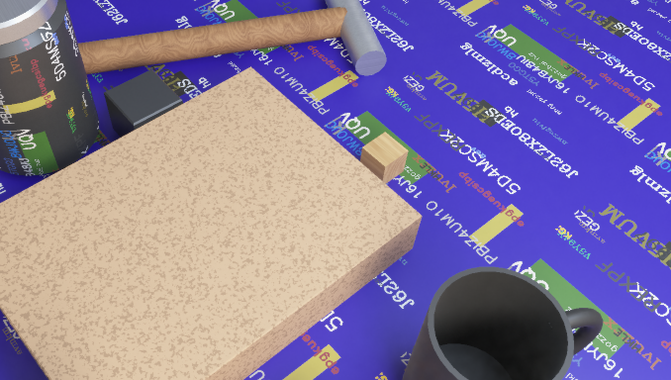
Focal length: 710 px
**Question:** From where this photo was taken, how far away is the box at (x=185, y=254)?
(A) 83.3 cm
(B) 42.6 cm
**Answer:** B

**Question:** distance from camera to the jar at (x=10, y=61)?
(A) 84.1 cm
(B) 41.7 cm
**Answer:** B

**Question:** Which is the more faraway one, the hammer at (x=250, y=36) or the spot at (x=349, y=319)?
(A) the hammer at (x=250, y=36)
(B) the spot at (x=349, y=319)
**Answer:** A

**Question:** Pick the nearer of the spot at (x=639, y=83) and the cube at (x=384, y=157).
(A) the cube at (x=384, y=157)
(B) the spot at (x=639, y=83)
**Answer:** A

**Question:** Say how far the cube at (x=384, y=157) is from the hammer at (x=250, y=36).
(A) 16.4 cm
(B) 11.3 cm
(C) 23.6 cm
(D) 7.9 cm
**Answer:** A

